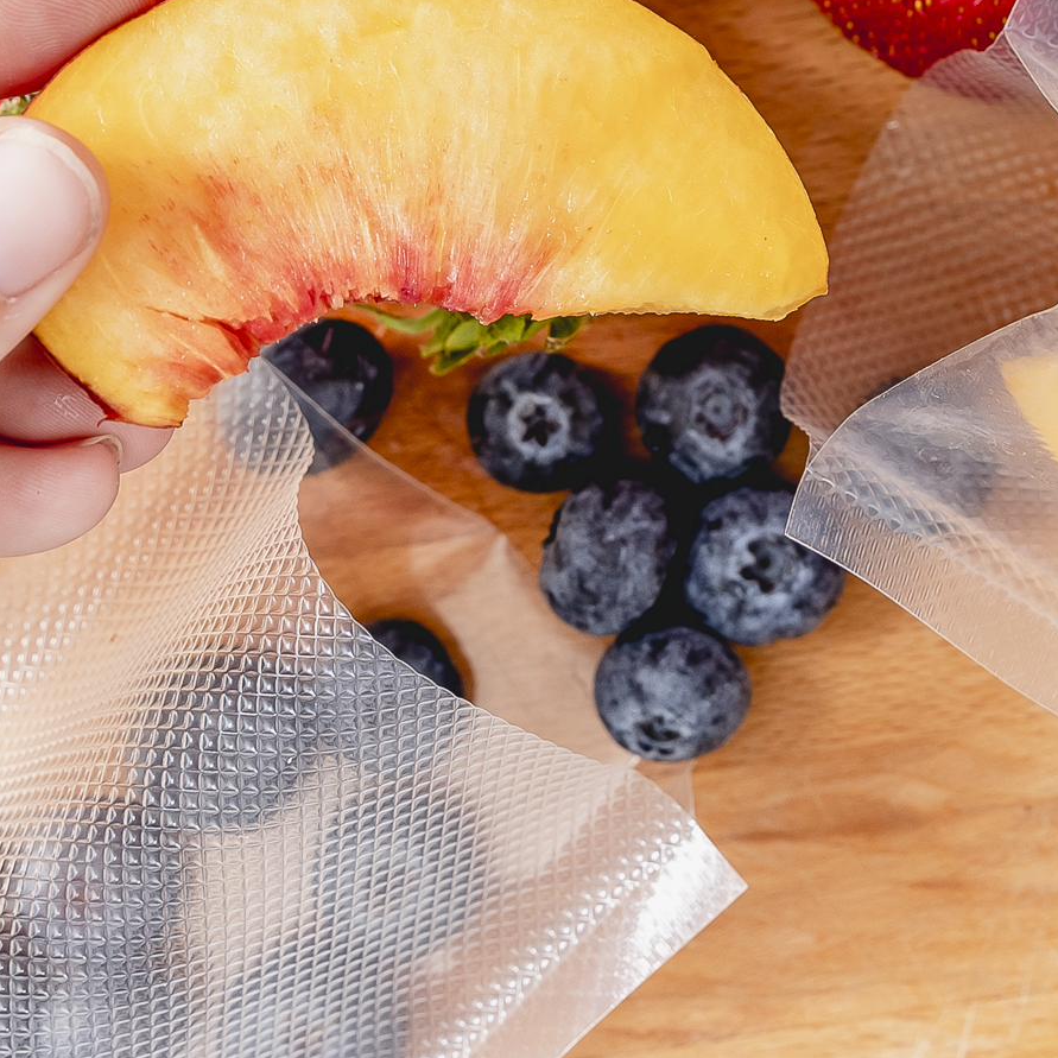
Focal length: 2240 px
What's the range from the camera to the peach slice at column 405, row 165? Report lengths in inches. Leave out the unit.
7.8

What's the range from the camera to the surface at column 350, row 730? Report lengths in inches. Leave out the unit.
9.4

What's the range from the camera to the surface at column 321, row 772? Report lengths in inches. Leave out the unit.
9.4

What's the range from the camera to the surface at column 384, row 88? Report lengths in inches. Leave out the unit.
7.7

What's the range from the camera to the surface at column 804, row 46? Report lengths in inches. Leave out the unit.
10.3

Compute the norm of the vector from the peach slice at column 405, row 165 to the surface at column 804, row 46. Report lengths in inches. Leave out the unit.
2.9

